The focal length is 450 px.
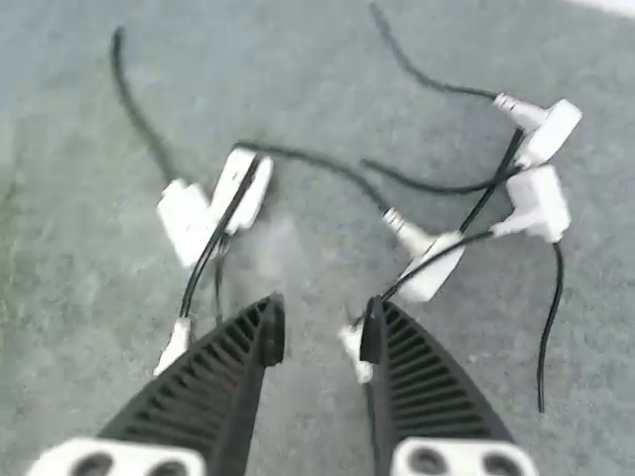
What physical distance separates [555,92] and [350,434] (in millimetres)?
327

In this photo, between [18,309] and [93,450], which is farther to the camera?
[18,309]

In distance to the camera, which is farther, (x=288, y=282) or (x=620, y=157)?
(x=620, y=157)

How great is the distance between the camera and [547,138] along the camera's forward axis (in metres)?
0.344

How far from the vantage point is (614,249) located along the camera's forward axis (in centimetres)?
36.7

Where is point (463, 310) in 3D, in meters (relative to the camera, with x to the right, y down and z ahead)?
(0.103, 0.054, 0.336)

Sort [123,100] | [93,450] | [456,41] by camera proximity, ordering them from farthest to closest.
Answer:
[456,41], [123,100], [93,450]

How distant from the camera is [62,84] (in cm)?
32.2

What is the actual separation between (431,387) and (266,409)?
22.9cm

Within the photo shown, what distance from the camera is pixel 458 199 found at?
35.4cm

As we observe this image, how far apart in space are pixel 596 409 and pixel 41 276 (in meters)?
0.407

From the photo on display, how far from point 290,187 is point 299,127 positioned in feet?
0.162

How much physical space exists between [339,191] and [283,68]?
0.108 m

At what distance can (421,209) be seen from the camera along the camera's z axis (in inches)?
13.65

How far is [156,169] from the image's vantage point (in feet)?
1.052

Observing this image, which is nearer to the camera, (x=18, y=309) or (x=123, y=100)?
(x=18, y=309)

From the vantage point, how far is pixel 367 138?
0.352 metres

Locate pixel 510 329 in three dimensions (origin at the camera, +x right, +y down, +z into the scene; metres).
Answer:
(0.138, 0.069, 0.338)

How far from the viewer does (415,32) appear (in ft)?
1.237

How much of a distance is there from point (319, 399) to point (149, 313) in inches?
5.07

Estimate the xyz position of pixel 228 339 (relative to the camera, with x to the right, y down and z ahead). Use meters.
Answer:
(-0.024, 0.025, 0.110)

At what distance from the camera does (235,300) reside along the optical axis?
311 mm

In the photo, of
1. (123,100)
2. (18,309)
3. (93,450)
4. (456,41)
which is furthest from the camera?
(456,41)
